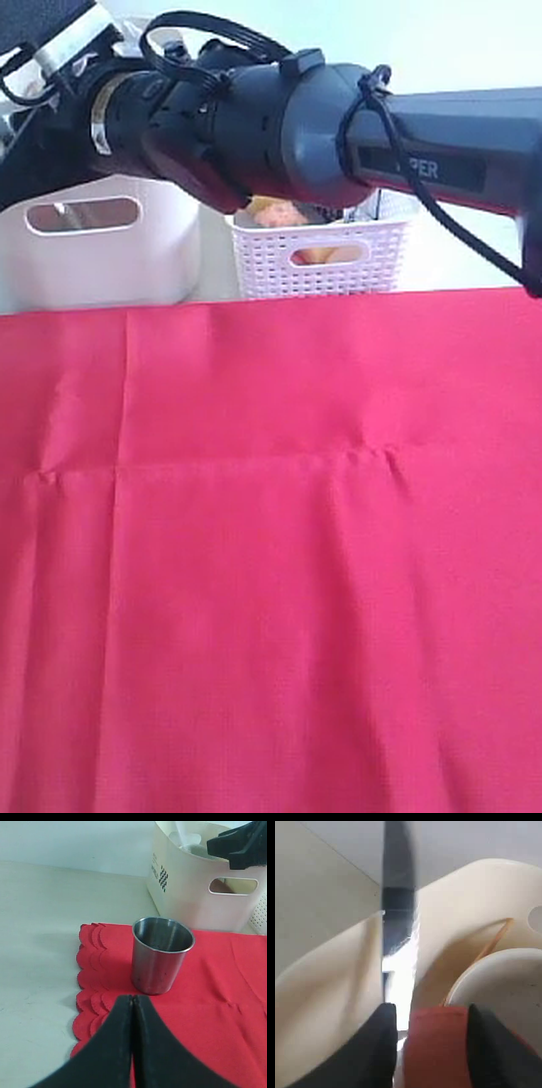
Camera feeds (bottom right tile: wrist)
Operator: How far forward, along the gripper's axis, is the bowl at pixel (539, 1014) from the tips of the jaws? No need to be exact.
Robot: Looks like 13 cm.
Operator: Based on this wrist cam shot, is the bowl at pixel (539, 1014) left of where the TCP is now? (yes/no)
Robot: No.
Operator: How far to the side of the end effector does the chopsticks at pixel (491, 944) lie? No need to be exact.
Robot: 6 cm to the right, roughly.
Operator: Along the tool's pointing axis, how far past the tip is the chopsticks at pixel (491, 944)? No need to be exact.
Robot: Close to 17 cm.
